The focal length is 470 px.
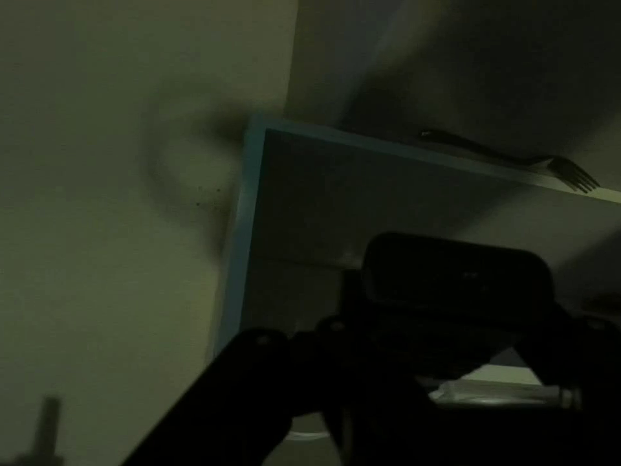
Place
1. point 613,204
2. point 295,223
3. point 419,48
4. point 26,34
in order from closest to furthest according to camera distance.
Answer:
point 419,48 → point 613,204 → point 295,223 → point 26,34

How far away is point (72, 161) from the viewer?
2.347ft

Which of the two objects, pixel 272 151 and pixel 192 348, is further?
pixel 192 348

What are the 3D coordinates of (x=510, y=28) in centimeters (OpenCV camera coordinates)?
(11.9, -12.3, 27.6)

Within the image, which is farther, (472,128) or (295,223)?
(295,223)

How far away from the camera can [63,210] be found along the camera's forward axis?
698 millimetres

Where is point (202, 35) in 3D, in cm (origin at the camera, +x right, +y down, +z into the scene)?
(-18.0, -33.2, 81.9)

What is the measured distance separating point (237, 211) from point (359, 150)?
11.8 centimetres

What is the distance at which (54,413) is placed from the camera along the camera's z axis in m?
0.646

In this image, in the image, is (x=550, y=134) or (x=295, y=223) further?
(x=295, y=223)

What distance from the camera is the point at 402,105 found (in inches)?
14.09

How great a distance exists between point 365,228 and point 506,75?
29.9 cm

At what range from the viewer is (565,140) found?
1.250 feet

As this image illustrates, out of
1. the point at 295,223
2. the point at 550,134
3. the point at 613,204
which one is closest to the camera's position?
the point at 550,134

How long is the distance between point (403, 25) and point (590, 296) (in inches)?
29.20

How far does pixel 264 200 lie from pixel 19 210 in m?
0.380

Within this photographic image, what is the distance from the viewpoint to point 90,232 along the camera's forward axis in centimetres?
70.2

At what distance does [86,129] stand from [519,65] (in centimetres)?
63.4

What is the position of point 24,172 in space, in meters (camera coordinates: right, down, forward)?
(-0.395, -0.084, 0.696)

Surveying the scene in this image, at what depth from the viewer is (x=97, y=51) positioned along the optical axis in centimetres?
76.6

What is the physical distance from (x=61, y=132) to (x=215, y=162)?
0.218m

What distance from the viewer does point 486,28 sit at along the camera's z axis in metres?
0.278

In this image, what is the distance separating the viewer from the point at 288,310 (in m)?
0.749
